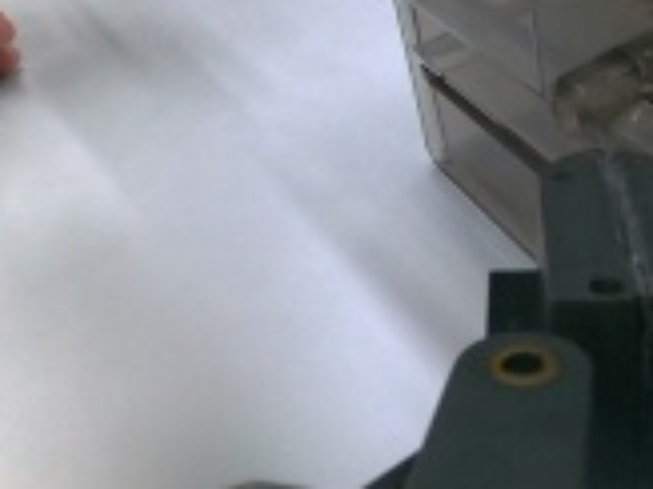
<question>Order the point at column 498, row 262 and the point at column 334, row 474 by distance to the camera: which is closest?</question>
<answer>point at column 334, row 474</answer>
<question>Estimate how far from the lens the point at column 638, row 134 is. (Unit: inches) Number only.</question>
<answer>4.6</answer>
<question>what depth is the point at column 502, row 114 at
(Unit: inches) Number only.</question>
<answer>7.3</answer>
<question>How far is the point at column 506, row 394 from me, looking through this camera (inches)? Number only.</question>
<answer>2.6</answer>
<question>What is the depth value of the point at column 198, row 66 (inches)? Number only.</question>
<answer>12.6</answer>
<question>What's the depth to the point at column 354, row 182 (inches)? Number only.</question>
<answer>9.8</answer>
